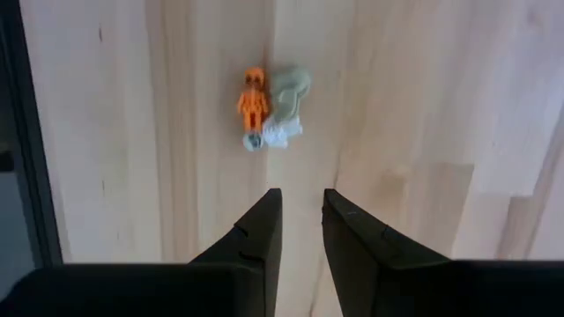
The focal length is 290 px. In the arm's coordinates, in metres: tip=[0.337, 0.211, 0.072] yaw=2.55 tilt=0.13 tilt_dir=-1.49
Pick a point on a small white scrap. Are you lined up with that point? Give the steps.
Small white scrap: at (278, 134)
Where the gripper would land: (307, 157)
Gap right in the image ≈ -0.018 m
Gap up in the image ≈ 0.017 m
Image right, in the arm's axes = (cos(yaw), sin(yaw)) = (cos(2.55), sin(2.55)) = (-0.830, 0.558)
Image up, in the arm's axes = (-sin(yaw), cos(yaw)) = (-0.558, -0.830)
Move = gap right * image right + gap up * image up = -0.018 * (-0.830, 0.558) + 0.017 * (-0.558, -0.830) = (0.005, -0.024) m
New position = tip + move = (0.337, 0.211) + (0.005, -0.024) = (0.342, 0.187) m
Length of the move = sqrt(0.005^2 + (-0.024)^2) = 0.025 m
Lined up (within 0.02 m)? 0.025 >= 0.02, so no
